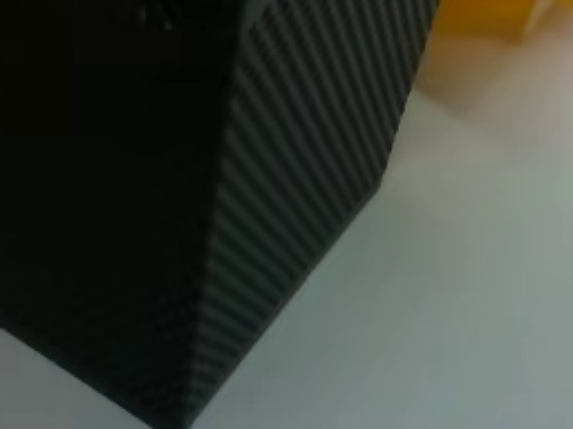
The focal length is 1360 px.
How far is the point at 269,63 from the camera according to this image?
164 mm

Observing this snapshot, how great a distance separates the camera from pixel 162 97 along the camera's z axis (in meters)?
0.165

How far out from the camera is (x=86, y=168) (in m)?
0.186

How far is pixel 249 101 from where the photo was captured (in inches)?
6.49

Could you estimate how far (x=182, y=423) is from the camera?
226 mm

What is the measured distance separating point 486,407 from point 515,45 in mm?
90

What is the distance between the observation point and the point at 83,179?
0.188m

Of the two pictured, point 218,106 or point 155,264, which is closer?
point 218,106

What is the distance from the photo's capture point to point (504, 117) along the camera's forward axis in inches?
11.16

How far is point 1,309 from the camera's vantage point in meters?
0.233

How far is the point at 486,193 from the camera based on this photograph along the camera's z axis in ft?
0.889

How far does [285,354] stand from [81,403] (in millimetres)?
37

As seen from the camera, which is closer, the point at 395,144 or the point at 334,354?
the point at 334,354

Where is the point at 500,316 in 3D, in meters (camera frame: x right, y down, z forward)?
(0.040, 0.019, 0.254)

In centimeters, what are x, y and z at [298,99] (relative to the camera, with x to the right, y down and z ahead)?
(0.2, -1.6, 18.5)

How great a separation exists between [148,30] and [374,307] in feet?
0.350

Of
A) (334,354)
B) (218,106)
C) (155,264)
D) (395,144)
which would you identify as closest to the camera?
(218,106)

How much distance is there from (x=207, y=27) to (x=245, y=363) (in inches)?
3.98

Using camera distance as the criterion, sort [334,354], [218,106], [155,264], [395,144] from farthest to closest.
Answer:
[395,144]
[334,354]
[155,264]
[218,106]

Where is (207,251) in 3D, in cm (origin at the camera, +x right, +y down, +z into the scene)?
(-1.1, 0.5, 18.5)

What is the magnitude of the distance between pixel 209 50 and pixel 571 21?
16.7 centimetres

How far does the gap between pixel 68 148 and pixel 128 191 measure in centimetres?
1.0
